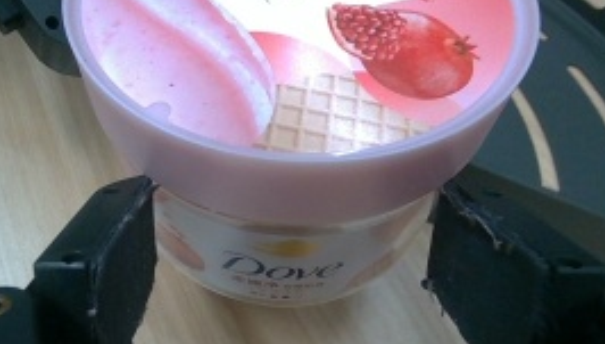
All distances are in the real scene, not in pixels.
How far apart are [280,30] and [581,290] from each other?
5.9 centimetres

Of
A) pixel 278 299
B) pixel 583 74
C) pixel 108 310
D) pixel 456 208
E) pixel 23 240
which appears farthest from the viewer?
pixel 583 74

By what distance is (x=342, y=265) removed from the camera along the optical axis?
0.323 ft

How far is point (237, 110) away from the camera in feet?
0.251

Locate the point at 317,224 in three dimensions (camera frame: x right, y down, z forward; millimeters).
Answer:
(2, 9, 82)

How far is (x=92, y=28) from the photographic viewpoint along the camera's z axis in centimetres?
8.2

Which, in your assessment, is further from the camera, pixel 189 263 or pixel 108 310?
pixel 189 263

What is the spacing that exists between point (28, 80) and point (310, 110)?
200 mm

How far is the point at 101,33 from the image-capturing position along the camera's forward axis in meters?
0.082

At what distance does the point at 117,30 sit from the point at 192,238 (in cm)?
4.0

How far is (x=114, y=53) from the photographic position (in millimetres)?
80

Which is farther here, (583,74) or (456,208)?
(583,74)

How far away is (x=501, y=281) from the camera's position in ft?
0.257

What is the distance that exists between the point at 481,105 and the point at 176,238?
0.061m

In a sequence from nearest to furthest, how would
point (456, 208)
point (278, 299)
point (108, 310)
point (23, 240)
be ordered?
point (108, 310) → point (456, 208) → point (278, 299) → point (23, 240)

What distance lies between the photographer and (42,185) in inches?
7.56

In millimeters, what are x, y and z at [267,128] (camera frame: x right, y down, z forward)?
(-6, -7, 76)

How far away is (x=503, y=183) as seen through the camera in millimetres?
178

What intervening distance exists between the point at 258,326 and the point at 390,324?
47mm

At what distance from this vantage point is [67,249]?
63mm

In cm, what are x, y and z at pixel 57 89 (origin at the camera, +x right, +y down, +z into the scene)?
(-11.6, -3.9, 22.3)

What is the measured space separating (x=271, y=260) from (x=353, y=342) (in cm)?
9.4

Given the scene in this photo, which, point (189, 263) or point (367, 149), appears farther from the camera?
point (189, 263)
